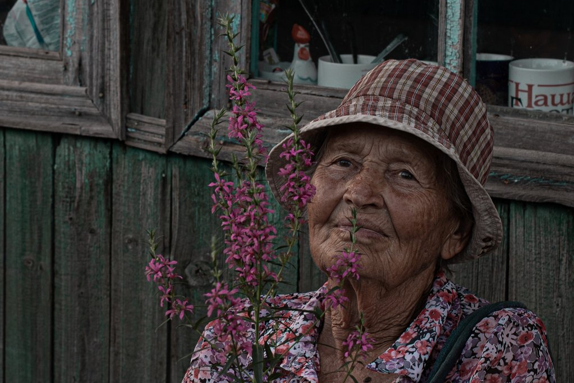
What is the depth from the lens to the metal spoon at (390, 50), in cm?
286.7
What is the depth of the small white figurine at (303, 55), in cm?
299.2
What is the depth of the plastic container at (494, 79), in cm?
273.4
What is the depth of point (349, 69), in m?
2.910
